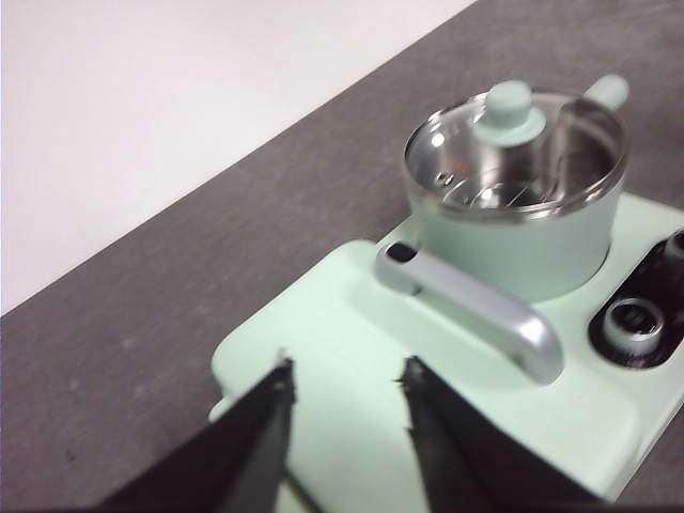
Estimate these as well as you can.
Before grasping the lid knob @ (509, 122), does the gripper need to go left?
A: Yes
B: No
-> B
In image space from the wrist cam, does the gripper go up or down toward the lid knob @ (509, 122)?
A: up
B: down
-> A
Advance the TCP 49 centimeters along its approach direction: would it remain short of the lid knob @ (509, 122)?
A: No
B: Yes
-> A
